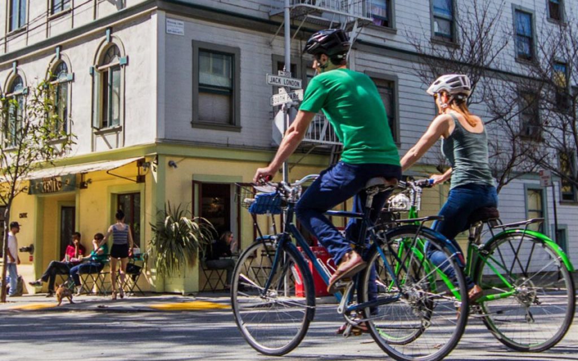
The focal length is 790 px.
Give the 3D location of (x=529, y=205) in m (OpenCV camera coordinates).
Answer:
(8.70, 0.89, 28.50)

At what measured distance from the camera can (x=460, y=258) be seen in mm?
4820

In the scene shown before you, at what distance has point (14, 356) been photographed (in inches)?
260

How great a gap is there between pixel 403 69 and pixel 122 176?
31.4 ft

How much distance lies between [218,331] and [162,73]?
1145 cm

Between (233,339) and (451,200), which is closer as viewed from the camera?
(451,200)

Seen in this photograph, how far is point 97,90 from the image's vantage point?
21.0 metres

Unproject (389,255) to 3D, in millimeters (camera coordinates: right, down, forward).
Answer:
(644, 481, 5062)

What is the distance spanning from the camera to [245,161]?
20.5 meters

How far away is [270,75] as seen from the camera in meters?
15.8

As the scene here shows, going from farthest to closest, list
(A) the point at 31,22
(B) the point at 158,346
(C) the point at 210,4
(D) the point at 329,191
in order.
(A) the point at 31,22
(C) the point at 210,4
(B) the point at 158,346
(D) the point at 329,191

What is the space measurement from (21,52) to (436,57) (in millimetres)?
12509

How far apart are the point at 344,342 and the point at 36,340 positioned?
3321 millimetres

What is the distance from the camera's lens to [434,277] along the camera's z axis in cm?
497

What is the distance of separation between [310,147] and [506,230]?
16.0 meters

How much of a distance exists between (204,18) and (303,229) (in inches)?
581

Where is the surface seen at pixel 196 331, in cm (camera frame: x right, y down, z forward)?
(-104, 170, 884)

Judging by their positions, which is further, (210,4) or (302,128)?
(210,4)

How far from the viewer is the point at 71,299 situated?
15719 mm

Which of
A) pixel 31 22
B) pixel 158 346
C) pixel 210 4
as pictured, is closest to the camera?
pixel 158 346

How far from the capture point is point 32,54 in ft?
76.8

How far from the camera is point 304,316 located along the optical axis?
5297 millimetres
